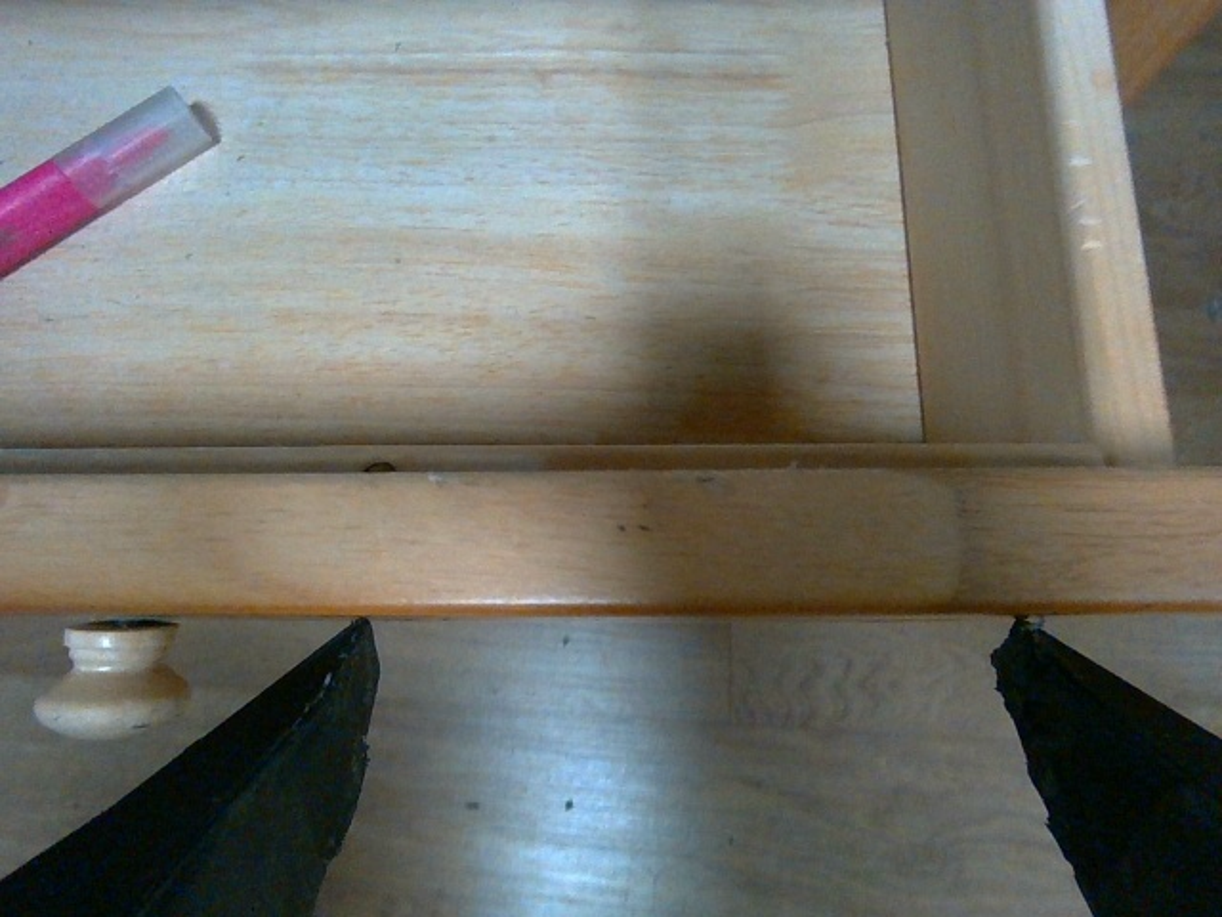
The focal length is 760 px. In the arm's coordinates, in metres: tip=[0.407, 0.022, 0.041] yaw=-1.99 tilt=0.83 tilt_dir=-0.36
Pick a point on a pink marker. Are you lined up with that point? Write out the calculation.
Pink marker: pixel (86, 172)
Spot straight below the gripper: (671, 638)
Gap right in the picture ≈ -0.155 m
Gap up in the picture ≈ 0.125 m
Picture right, in the arm's axes = (cos(yaw), sin(yaw)) = (cos(-1.99), sin(-1.99)) = (-0.407, -0.913)
Picture up, in the arm's axes = (-sin(yaw), cos(yaw)) = (0.913, -0.407)
Move = gap right · picture right + gap up · picture up = -0.155 · (-0.407, -0.913) + 0.125 · (0.913, -0.407) = (0.177, 0.091) m
Target = tip + move = (0.407, 0.022) + (0.177, 0.091) = (0.584, 0.113) m
Distance to move = √(0.177² + 0.091²) = 0.199 m
Lined up (within 0.02 m)? 0.199 ≥ 0.02, so no
